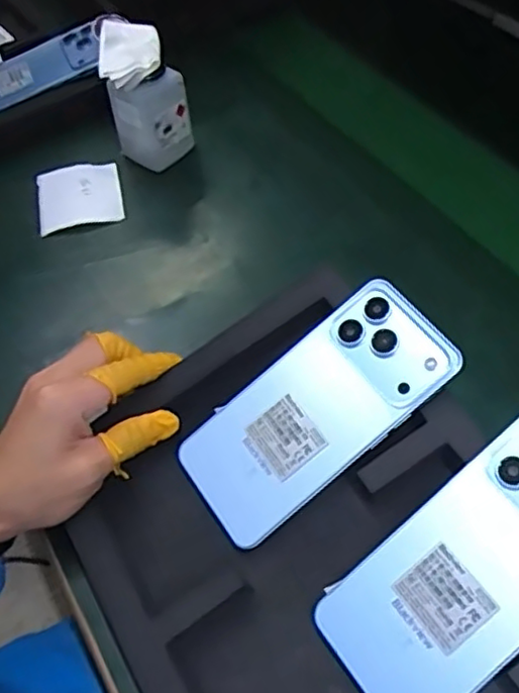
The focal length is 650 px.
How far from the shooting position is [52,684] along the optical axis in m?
0.49

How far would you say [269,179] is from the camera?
558 mm

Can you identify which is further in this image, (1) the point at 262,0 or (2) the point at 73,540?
(1) the point at 262,0

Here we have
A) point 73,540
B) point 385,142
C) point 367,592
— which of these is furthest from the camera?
point 385,142

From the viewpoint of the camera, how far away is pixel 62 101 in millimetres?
610

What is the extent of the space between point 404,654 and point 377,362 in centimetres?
15.0

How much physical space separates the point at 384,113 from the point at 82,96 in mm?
309

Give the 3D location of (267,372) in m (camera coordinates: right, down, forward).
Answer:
(0.005, 0.015, 0.393)

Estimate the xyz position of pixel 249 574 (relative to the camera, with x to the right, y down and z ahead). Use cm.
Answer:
(-0.5, 12.4, 35.8)

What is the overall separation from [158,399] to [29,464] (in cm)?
8.1

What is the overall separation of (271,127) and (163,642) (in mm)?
461

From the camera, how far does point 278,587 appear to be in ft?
1.16

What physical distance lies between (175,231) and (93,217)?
0.235 feet

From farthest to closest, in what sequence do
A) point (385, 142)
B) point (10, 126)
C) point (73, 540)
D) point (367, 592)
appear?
point (385, 142) → point (10, 126) → point (73, 540) → point (367, 592)

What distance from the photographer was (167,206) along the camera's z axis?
569 millimetres

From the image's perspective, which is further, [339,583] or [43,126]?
[43,126]

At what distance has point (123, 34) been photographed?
1.719ft

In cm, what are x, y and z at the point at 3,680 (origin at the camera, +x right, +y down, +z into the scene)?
(-18.9, 24.6, 49.3)

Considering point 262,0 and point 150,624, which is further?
point 262,0

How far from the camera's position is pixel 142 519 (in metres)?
0.38

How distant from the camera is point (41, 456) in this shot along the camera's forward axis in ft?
1.18

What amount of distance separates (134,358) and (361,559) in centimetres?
17.3

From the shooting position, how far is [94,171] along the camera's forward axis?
0.59 meters
